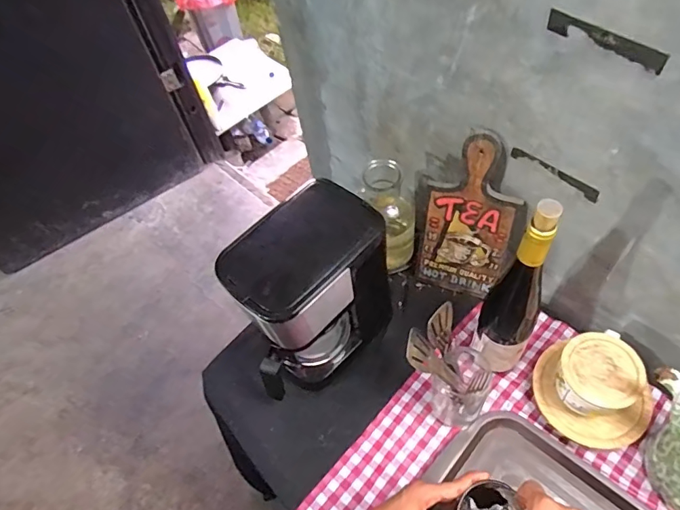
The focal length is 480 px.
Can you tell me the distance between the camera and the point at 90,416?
1.422 meters

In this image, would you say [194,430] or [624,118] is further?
[194,430]

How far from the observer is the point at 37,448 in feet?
4.497

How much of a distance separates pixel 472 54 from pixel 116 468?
4.566 feet

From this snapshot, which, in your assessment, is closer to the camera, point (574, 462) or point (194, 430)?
point (574, 462)

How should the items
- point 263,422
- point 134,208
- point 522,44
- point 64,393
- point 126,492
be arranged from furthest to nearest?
point 134,208
point 64,393
point 126,492
point 263,422
point 522,44

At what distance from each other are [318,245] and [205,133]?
5.132 ft

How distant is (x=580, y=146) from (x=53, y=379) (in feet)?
5.199

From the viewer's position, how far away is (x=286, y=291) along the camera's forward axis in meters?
0.553

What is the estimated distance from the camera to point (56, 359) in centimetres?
154.2

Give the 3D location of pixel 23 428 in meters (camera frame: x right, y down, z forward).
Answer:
(-0.949, 0.523, 1.484)

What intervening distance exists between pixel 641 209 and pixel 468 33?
289 mm

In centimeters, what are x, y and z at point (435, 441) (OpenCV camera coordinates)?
(13.9, 27.0, 68.1)

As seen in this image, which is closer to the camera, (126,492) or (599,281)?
(599,281)

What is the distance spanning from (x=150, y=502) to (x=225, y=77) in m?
1.829

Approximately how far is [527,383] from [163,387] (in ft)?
3.785

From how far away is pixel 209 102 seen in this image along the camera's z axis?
2.287 metres

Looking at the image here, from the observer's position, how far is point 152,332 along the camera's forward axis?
1611 millimetres

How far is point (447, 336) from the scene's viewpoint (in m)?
0.591

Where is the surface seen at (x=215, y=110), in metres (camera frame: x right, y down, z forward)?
(-0.594, -0.697, 2.327)

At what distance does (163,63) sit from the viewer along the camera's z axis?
173.1 centimetres

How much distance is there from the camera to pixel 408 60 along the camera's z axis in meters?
0.665

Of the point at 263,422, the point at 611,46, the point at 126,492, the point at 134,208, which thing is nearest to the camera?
the point at 611,46
